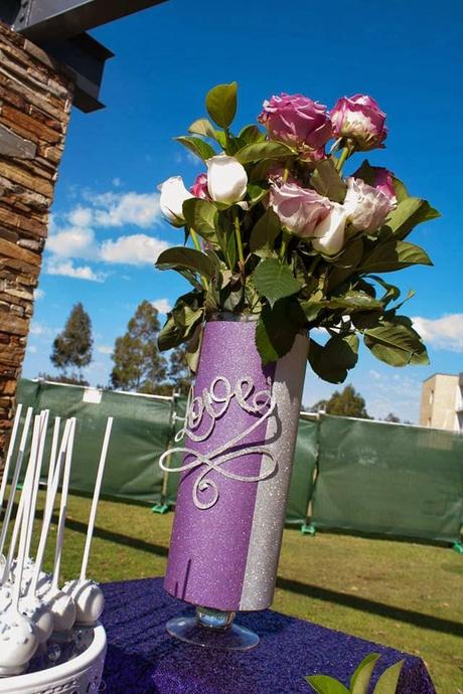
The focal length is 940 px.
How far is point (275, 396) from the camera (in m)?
0.977
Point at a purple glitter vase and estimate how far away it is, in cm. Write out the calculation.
Position in the image: (234, 471)
Edges: (217, 610), (252, 320)
Size in pixels = sqrt((252 - 217)^2 + (610 - 320)^2) = 292 px
Physical size ≈ 30.2 cm
Distance from the camera = focal length * physical size / size in pixels = 940 * 30.2 / 292 = 97.2 cm
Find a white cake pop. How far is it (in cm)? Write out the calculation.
Position in the image: (83, 584)
Edges: (83, 625), (109, 417)
Size in pixels = sqrt((109 - 83)^2 + (625 - 417)^2) = 210 px
Physical size ≈ 17.0 cm
Distance from the camera = focal length * physical size / size in pixels = 940 * 17.0 / 210 = 76.1 cm
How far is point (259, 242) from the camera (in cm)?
97.3
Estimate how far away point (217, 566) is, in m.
0.952
